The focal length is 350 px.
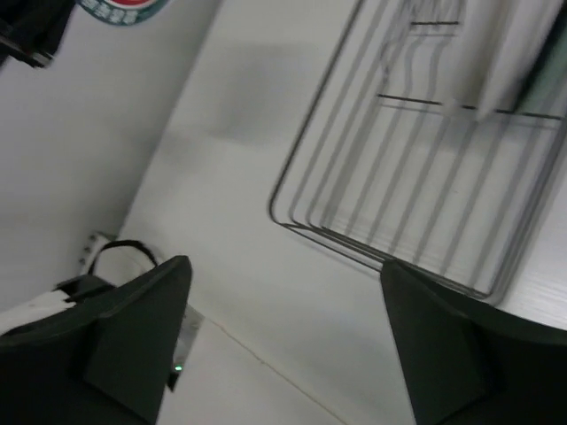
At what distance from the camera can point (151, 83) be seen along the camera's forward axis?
842 millimetres

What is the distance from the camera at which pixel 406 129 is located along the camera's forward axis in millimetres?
448

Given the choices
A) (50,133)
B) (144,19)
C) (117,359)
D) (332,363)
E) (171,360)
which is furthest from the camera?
(50,133)

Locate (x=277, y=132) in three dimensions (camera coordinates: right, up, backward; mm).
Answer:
(-20, 138, -571)

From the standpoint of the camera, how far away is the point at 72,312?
0.089 metres

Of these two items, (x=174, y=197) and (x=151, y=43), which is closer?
(x=174, y=197)

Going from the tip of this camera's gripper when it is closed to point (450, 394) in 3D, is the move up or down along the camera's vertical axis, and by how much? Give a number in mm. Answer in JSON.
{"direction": "down", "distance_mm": 23}

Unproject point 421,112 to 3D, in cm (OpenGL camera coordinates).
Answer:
(16.7, 13.3, -44.2)

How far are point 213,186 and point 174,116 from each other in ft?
0.794

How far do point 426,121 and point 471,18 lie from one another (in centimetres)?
16.5

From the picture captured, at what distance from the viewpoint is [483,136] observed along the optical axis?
1.290 feet

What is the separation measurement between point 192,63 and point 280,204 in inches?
23.03

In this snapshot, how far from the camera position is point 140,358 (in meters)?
0.100

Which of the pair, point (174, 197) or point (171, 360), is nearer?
point (171, 360)

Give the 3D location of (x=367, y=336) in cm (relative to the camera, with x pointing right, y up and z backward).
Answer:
(9.1, -14.0, -40.8)

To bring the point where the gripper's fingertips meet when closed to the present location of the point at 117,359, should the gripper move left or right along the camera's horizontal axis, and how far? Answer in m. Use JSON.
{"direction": "left", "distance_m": 0.041}

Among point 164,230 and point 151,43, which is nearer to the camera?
point 164,230

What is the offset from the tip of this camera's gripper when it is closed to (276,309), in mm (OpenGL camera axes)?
(-16, -107, -336)

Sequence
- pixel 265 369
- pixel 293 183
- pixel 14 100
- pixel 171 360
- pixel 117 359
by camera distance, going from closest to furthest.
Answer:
pixel 117 359 → pixel 171 360 → pixel 265 369 → pixel 293 183 → pixel 14 100

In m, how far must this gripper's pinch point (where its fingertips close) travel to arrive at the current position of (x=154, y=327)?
0.058

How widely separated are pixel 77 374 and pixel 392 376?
377 mm

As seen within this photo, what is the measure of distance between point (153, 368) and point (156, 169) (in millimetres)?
694

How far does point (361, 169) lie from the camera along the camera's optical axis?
18.50 inches

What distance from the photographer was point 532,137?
1.199ft

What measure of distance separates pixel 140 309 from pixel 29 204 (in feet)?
2.656

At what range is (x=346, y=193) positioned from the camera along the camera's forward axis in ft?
1.547

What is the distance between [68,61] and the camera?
2.315ft
